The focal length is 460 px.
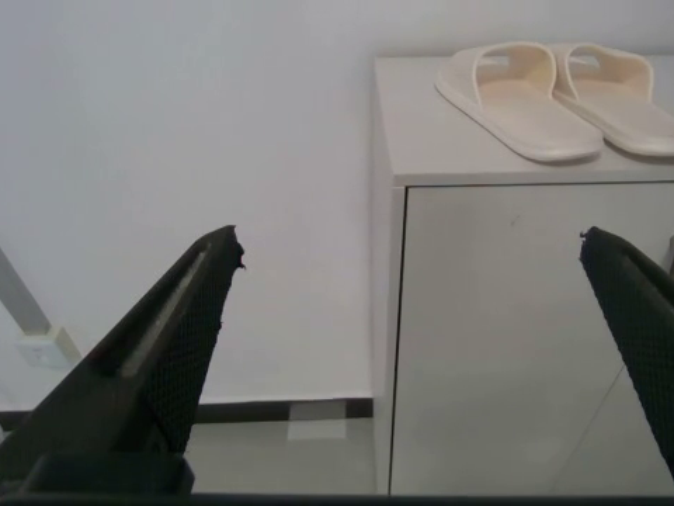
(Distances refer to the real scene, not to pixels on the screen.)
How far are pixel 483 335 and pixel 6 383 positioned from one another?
32.30 inches

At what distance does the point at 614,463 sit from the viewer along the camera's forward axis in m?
0.556

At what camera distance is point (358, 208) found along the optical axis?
1.963ft

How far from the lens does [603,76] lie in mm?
359

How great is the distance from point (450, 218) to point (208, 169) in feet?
1.197

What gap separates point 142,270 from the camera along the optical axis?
663mm

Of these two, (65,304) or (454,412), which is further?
(65,304)

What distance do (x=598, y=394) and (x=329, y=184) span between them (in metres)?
0.385

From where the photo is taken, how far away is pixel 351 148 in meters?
0.551

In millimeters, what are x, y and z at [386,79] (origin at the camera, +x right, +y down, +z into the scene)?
(46, -161, 424)

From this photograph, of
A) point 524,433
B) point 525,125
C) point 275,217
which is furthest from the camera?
point 275,217

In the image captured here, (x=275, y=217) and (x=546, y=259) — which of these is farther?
(x=275, y=217)

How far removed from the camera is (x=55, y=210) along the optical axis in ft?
1.986

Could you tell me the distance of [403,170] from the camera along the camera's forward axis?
282 millimetres

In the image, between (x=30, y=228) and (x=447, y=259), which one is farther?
(x=30, y=228)

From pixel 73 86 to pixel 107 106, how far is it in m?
0.036

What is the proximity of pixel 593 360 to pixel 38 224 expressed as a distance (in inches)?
26.39

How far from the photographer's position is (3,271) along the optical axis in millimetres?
654

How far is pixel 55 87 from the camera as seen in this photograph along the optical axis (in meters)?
0.515

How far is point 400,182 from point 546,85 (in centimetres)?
16.7

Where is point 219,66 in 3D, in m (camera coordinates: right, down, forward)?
(-0.125, -0.198, 0.501)

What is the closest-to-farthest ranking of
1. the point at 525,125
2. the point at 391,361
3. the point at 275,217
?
the point at 525,125
the point at 391,361
the point at 275,217

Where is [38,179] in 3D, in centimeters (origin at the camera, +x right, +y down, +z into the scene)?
(-35.8, -8.9, 57.9)
